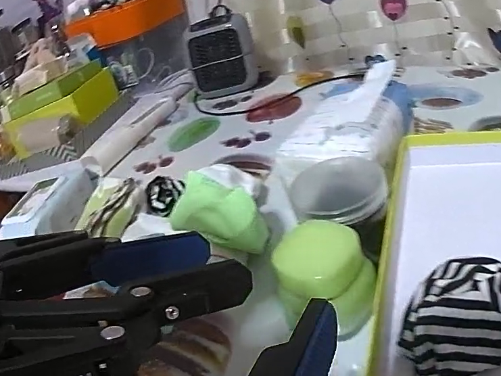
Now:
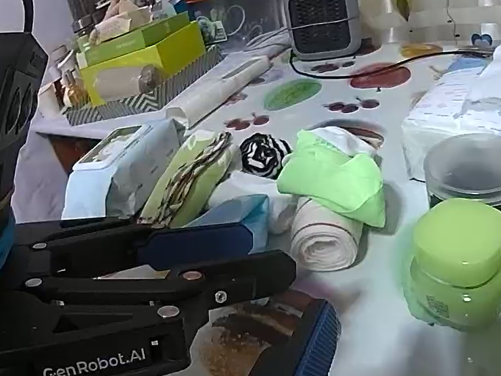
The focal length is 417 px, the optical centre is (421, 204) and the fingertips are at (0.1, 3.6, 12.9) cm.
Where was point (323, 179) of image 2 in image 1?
[206, 215]
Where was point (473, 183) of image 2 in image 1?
[333, 204]
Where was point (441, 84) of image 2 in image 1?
[313, 113]
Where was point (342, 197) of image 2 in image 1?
[222, 229]
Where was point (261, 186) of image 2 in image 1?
[161, 225]
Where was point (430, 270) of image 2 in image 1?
[286, 288]
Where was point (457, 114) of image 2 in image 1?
[322, 141]
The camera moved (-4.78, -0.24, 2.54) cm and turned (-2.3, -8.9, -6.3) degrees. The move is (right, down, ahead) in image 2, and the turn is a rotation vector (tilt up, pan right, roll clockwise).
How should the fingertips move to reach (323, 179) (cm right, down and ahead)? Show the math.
Same point in image 1: (206, 215)
Lens distortion: too large to triangulate
Depth by eye ≈ 27.8 cm
Right of the camera ≈ -6.7 cm
Down from the camera ≈ -1.6 cm
Offset = (right, down, depth) - fingertips = (-6.7, -1.6, 27.8) - (0.1, 3.6, 12.9) = (-6.8, -5.2, 14.9) cm
Between the fingers? no
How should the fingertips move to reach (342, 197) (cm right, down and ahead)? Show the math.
Same point in image 1: (222, 229)
Lens distortion: too large to triangulate
Depth by eye ≈ 27.1 cm
Right of the camera = (x - centre x) · depth / focal length = (342 - 421) · 27.1 / 417 = -5.1 cm
Down from the camera = (y - centre y) · depth / focal length = (197 - 204) · 27.1 / 417 = -0.5 cm
Offset = (right, down, depth) - fingertips = (-5.1, -0.5, 27.1) - (0.1, 3.6, 12.9) = (-5.2, -4.1, 14.2) cm
Between the fingers? no
